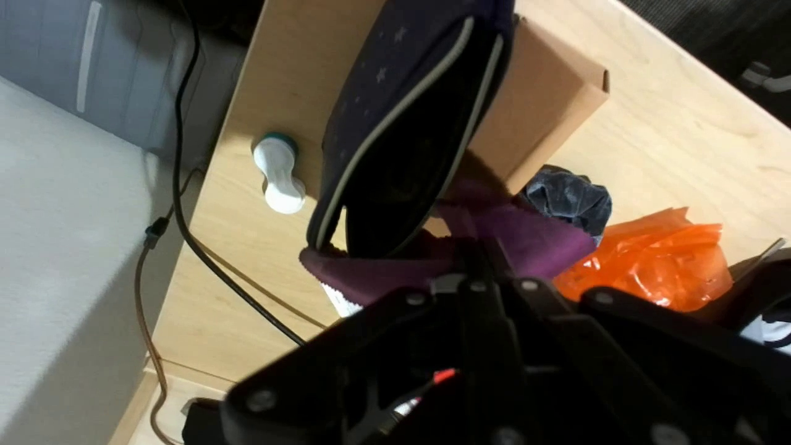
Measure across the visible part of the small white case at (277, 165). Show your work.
Physical size ~ 6.6 cm
Opposite edges: (270, 133), (288, 214)
Size in pixels = sqrt((288 - 270)**2 + (214 - 133)**2) = 83 px
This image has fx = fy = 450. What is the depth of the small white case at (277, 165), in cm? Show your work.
Distance = focal length * physical size / size in pixels = 450 * 6.6 / 83 = 35.8 cm
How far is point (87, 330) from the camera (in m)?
0.764
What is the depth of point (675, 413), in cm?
7.4
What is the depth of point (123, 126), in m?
0.985
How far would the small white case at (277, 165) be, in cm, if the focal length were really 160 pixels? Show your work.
Distance = focal length * physical size / size in pixels = 160 * 6.6 / 83 = 12.7 cm
